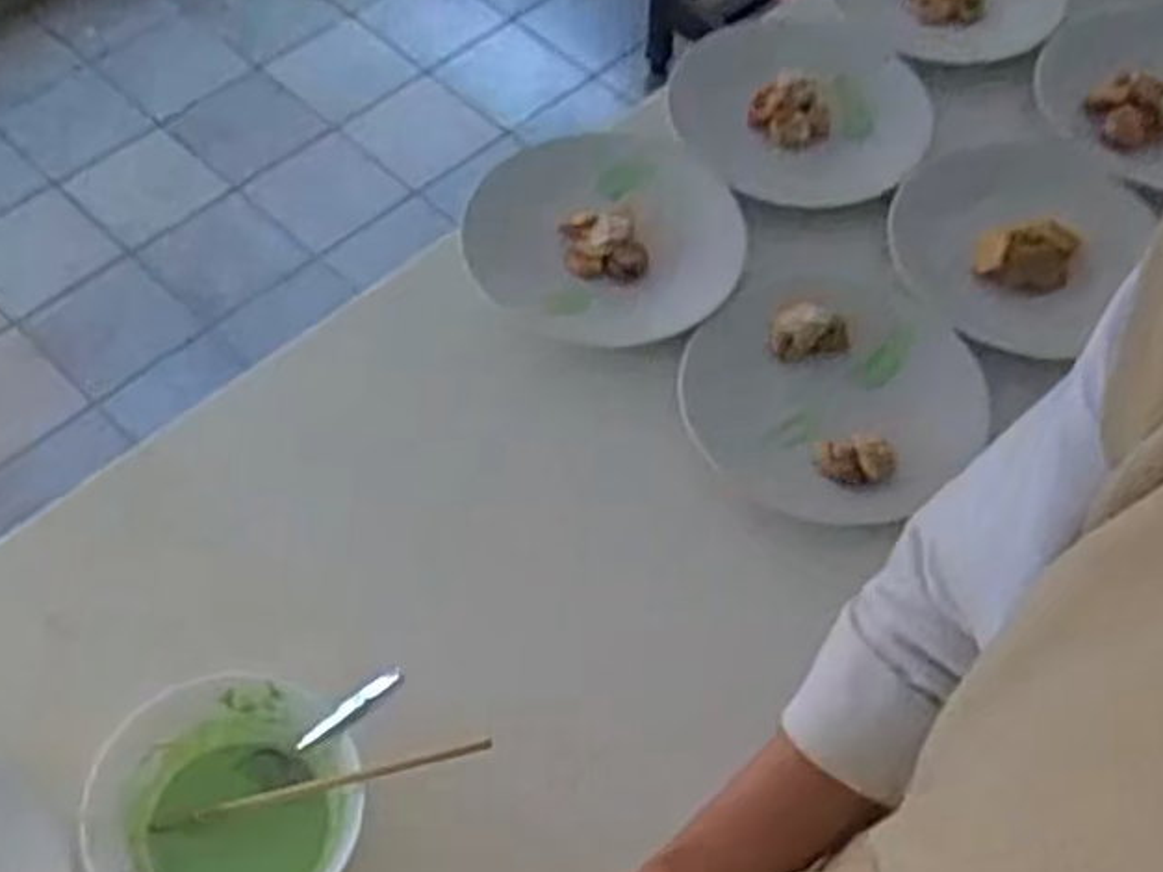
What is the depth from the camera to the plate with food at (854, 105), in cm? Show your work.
Opposite edges: (667, 109), (932, 109)
Real size across the line of sight: about 20.6 cm
Size in the image = 932 - 667 = 265 px
Focal length: about 1210 px
Distance = focal length * real size / size in the image = 1210 * 20.6 / 265 = 94.1 cm
